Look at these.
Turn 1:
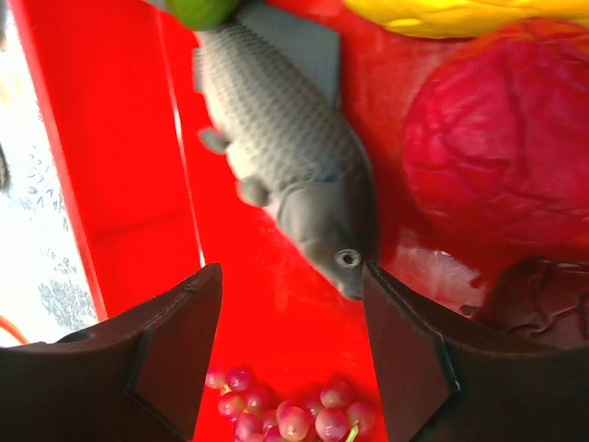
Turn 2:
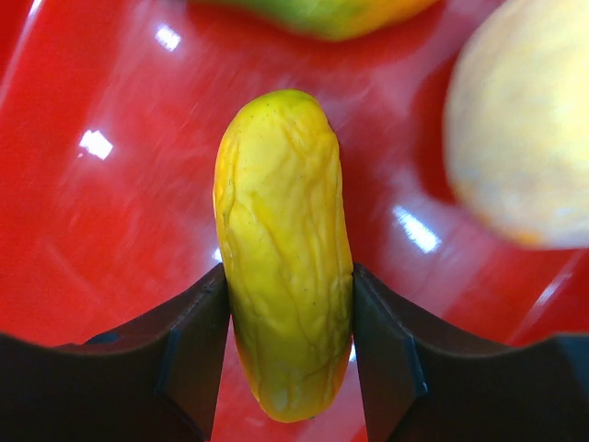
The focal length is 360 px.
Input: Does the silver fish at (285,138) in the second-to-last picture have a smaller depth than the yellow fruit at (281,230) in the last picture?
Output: No
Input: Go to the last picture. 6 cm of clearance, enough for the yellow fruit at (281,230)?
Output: Yes
